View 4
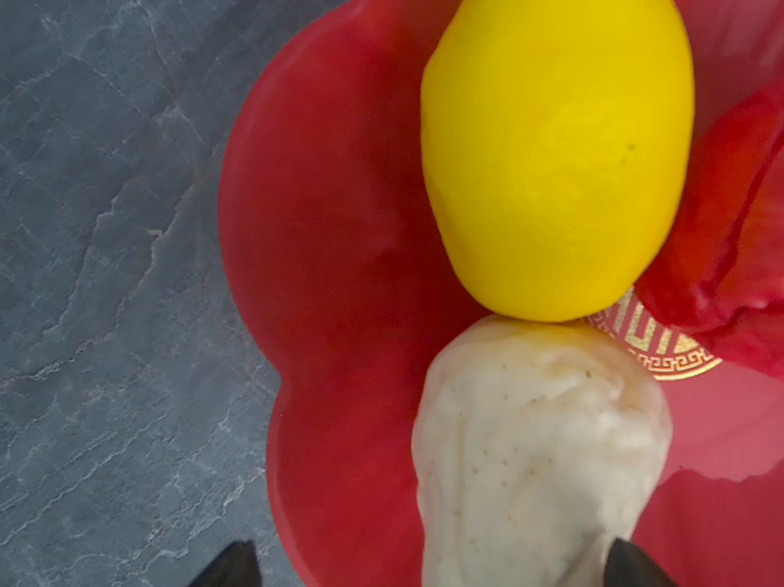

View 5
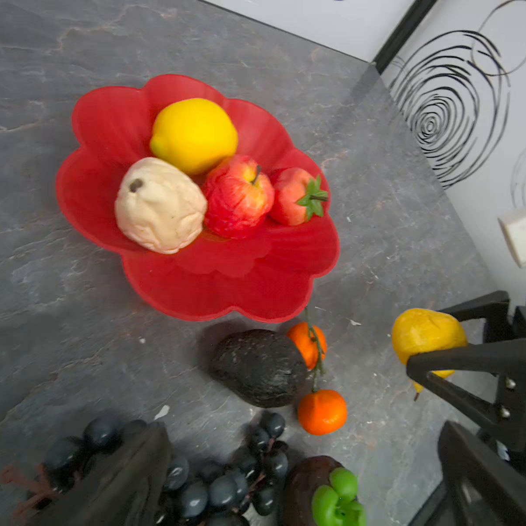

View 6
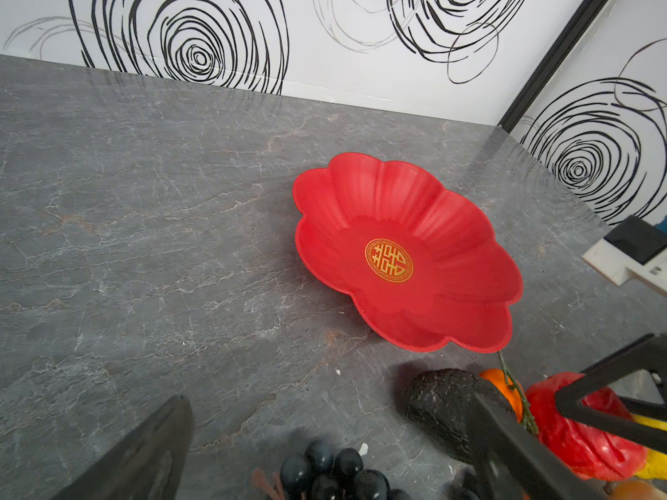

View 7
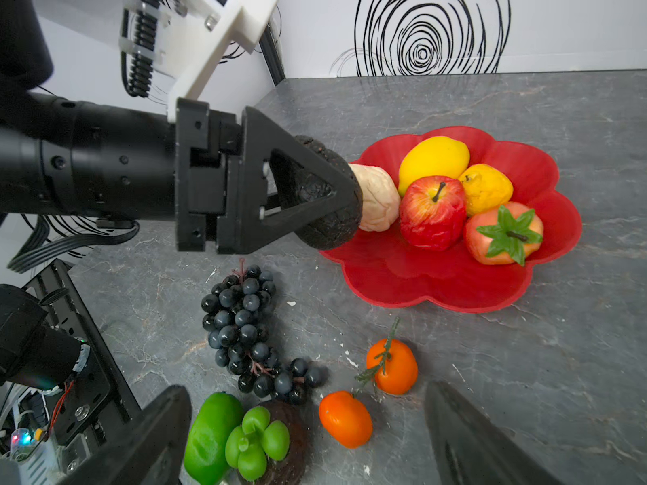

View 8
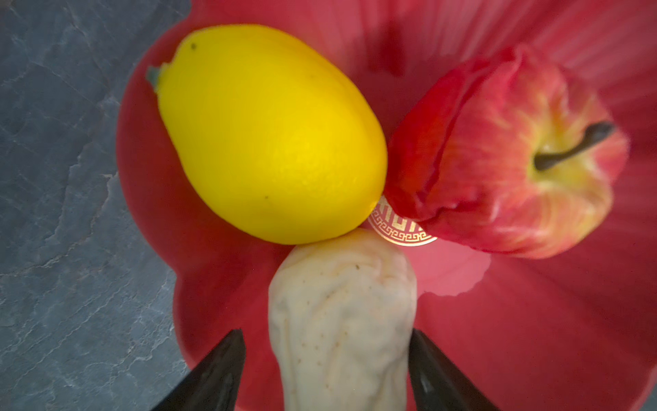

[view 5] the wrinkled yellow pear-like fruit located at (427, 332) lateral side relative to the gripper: right
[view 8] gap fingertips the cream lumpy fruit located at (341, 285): 1.3 in
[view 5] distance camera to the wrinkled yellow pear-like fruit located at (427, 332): 8.6 in
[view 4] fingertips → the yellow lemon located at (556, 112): 3.4 in
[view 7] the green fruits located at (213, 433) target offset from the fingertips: left by 3.0 in, down by 5.9 in, forward by 2.9 in
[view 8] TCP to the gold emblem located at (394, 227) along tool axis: 2.2 in
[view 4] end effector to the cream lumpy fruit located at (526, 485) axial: 0.4 in
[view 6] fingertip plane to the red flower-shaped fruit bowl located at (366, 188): 12.3 in
